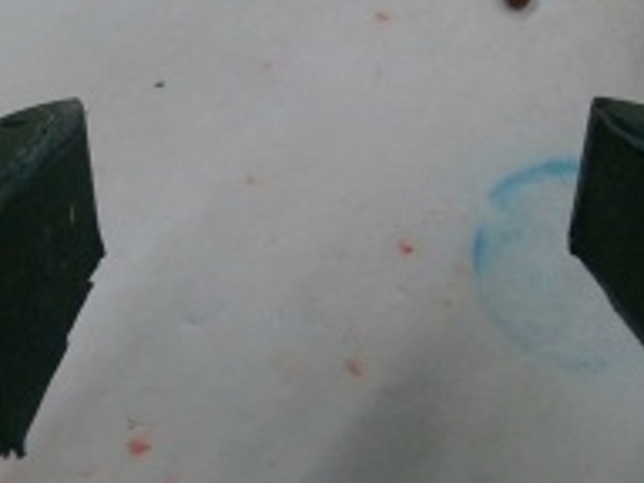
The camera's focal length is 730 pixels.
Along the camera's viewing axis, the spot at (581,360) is 143 mm out.
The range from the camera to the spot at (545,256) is 154 mm.
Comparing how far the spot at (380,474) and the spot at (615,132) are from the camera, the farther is the spot at (380,474).
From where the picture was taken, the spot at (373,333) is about 151 mm away.
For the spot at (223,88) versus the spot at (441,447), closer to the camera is the spot at (441,447).
